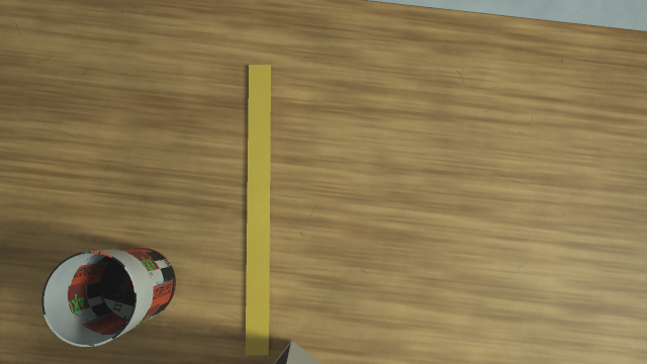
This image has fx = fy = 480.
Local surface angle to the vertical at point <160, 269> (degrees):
1°
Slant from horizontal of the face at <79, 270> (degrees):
90°
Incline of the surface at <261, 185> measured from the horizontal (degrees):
0°
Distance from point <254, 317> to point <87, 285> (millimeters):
125mm
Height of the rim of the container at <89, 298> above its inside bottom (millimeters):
78mm
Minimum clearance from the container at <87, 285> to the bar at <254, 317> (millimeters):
56mm
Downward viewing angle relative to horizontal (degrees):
84°
